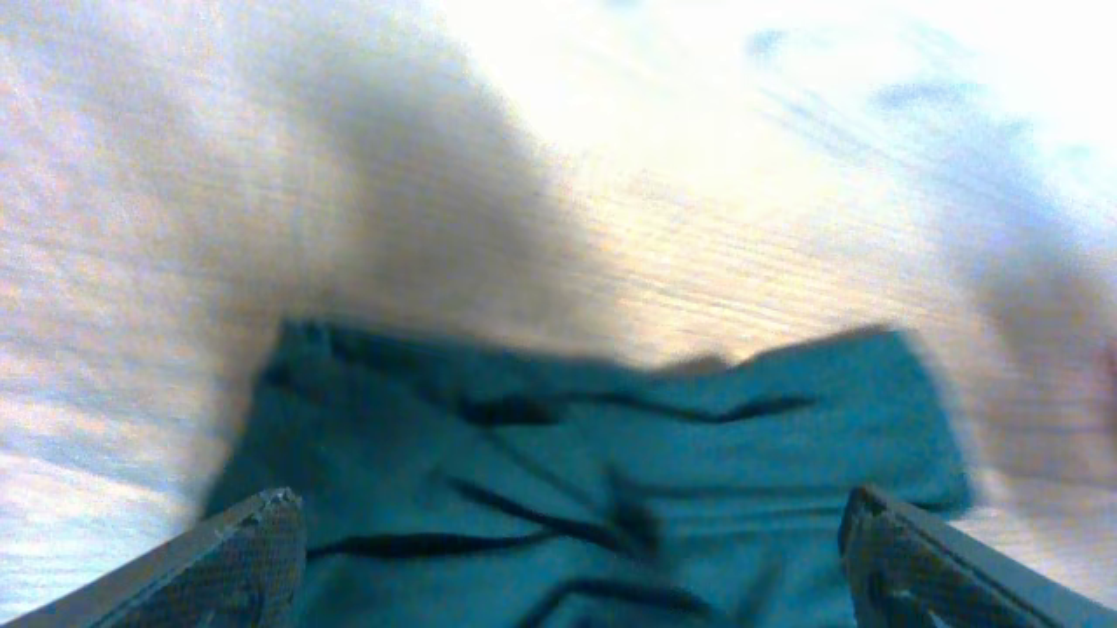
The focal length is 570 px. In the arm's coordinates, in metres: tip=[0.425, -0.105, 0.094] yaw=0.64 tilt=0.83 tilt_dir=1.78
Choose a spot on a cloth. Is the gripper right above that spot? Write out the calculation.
Cloth: at (541, 491)
Spot straight below the gripper: (426, 495)
Offset right in the picture ~ 0.041 m
Offset up in the picture ~ 0.002 m
Picture right, in the arm's axes = (cos(yaw), sin(yaw)) = (cos(0.64), sin(0.64)) = (0.802, 0.597)
Picture up, in the arm's axes = (-sin(yaw), cos(yaw)) = (-0.597, 0.802)
Move = offset right * picture right + offset up * picture up = 0.041 * (0.802, 0.597) + 0.002 * (-0.597, 0.802) = (0.032, 0.026) m
New position = tip + move = (0.425, -0.105) + (0.032, 0.026) = (0.457, -0.079) m
Length of the move = sqrt(0.032**2 + 0.026**2) = 0.041 m
Lined up (within 0.02 m)? 0.041 >= 0.02, so no
